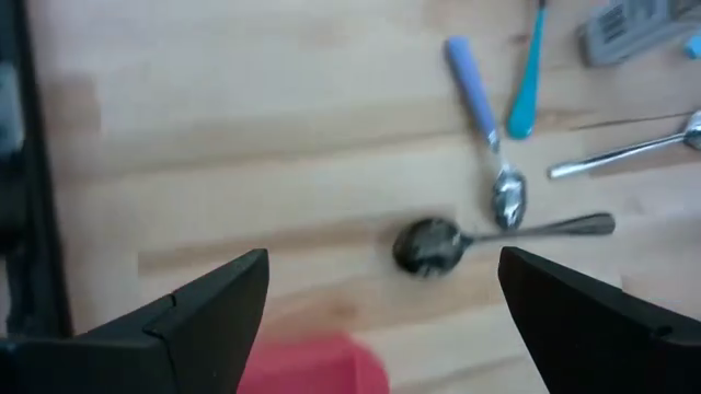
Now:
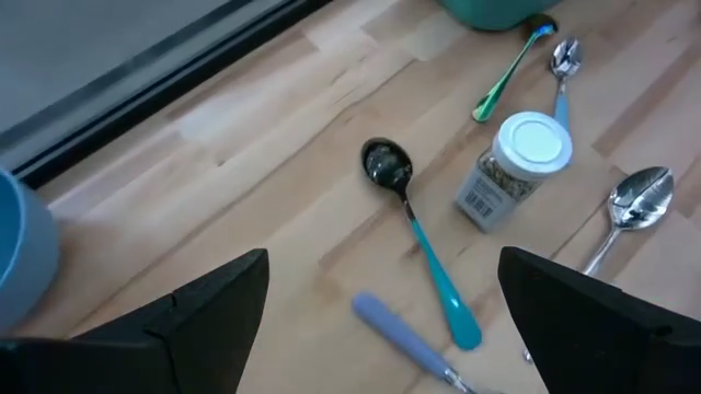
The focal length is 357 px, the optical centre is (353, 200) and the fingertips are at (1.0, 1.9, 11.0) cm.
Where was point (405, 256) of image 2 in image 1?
[509, 41]
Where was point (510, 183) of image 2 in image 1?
out of view
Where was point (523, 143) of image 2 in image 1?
out of view
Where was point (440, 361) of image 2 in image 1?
[491, 123]
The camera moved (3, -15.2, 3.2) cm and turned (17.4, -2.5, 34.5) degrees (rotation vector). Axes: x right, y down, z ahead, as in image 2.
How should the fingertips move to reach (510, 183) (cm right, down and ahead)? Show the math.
Match in image 1: out of view, so can't triangulate
Estimated depth: about 23.1 cm
Right of the camera = (x - centre x) * depth / focal length = (510 - 353) * 23.1 / 357 = 10.2 cm
Down from the camera = (y - centre y) * depth / focal length = (183 - 200) * 23.1 / 357 = -1.1 cm
Offset = (right, down, depth) - fingertips = (10.2, -1.1, 23.1) - (1.0, 1.9, 11.0) = (9.2, -3.0, 12.1) cm
Would closing now pinch that exact spot? no
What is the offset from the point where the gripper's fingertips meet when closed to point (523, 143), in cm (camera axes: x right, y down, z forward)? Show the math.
Match in image 1: out of view, so can't triangulate
Estimated depth: about 21.7 cm
Right of the camera = (x - centre x) * depth / focal length = (523 - 353) * 21.7 / 357 = 10.3 cm
Down from the camera = (y - centre y) * depth / focal length = (143 - 200) * 21.7 / 357 = -3.5 cm
Offset = (right, down, depth) - fingertips = (10.3, -3.5, 21.7) - (1.0, 1.9, 11.0) = (9.3, -5.4, 10.7) cm
Would closing now pinch that exact spot? no
